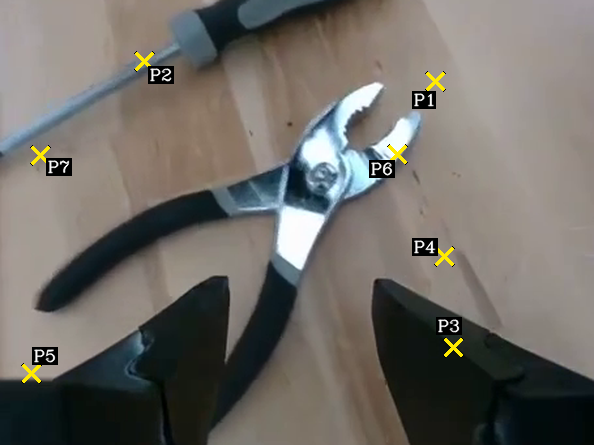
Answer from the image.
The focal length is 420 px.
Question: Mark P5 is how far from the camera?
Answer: 14.5 centimeters

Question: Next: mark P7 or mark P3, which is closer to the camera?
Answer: Mark P3

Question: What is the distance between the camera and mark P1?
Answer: 17.0 centimeters

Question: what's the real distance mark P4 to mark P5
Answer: 15.4 centimeters

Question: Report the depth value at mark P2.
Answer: 17.0 centimeters

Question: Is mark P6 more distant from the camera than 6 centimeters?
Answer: Yes

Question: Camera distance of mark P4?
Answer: 15.2 centimeters

